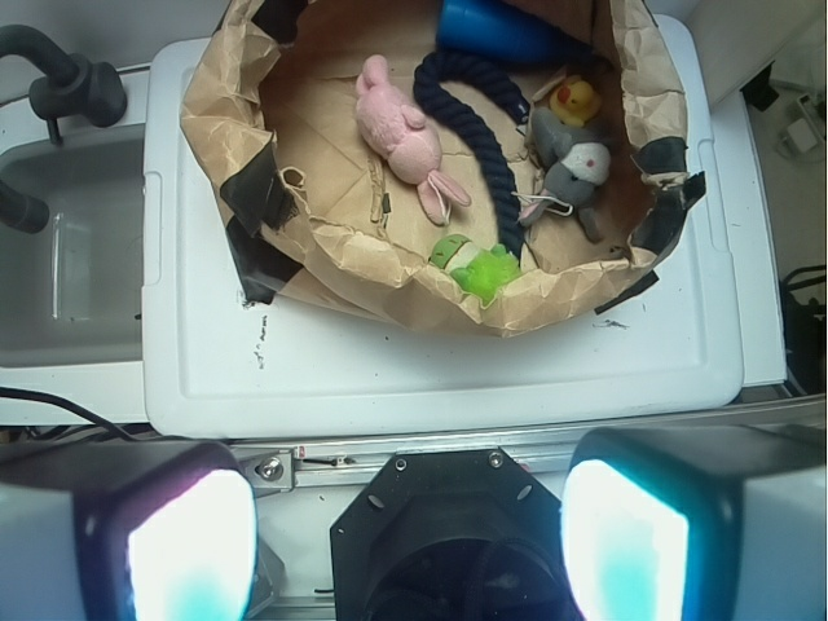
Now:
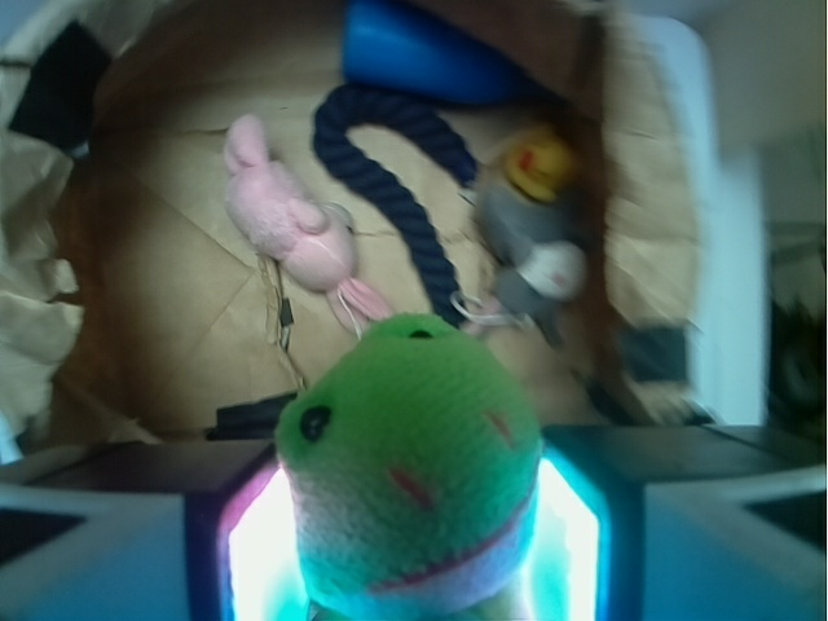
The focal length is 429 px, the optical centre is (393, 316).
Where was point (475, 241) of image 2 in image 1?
[528, 160]
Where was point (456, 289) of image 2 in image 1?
[514, 189]
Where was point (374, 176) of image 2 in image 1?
[456, 107]
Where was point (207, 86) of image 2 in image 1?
[343, 51]
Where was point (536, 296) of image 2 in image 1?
[574, 179]
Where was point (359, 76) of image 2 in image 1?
[447, 42]
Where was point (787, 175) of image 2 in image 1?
[775, 125]
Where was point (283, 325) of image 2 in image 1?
[384, 211]
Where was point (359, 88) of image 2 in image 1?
[447, 51]
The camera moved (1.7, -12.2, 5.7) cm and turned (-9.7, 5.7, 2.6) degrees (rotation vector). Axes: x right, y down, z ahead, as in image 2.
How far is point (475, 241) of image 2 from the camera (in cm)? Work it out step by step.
Same point in image 1: (528, 160)
Lens distortion: small
Without the rotation = (528, 160) rotated by (9.7, -5.7, -2.6) degrees = (482, 71)
Shift in y = 71 - 241 = -170 px
Pixels from centre = 71 - 316 = -245 px
Depth = (focal length × move down - pixels from centre × move ahead) / shift = (429 × (-12.2) - (-245) × 5.7) / (-170) = (-5233.8 - (-1396.5)) / (-170) = -3837.3 / (-170) = 22.6 cm
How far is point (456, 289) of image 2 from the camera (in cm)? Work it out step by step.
Same point in image 1: (514, 189)
Lens distortion: small
Without the rotation = (514, 189) rotated by (9.7, -5.7, -2.6) degrees = (468, 104)
Shift in y = 104 - 289 = -185 px
Pixels from centre = 104 - 316 = -212 px
Depth = (focal length × move down - pixels from centre × move ahead) / shift = (429 × (-12.2) - (-212) × 5.7) / (-185) = (-5233.8 - (-1208.4)) / (-185) = -4025.4 / (-185) = 21.8 cm
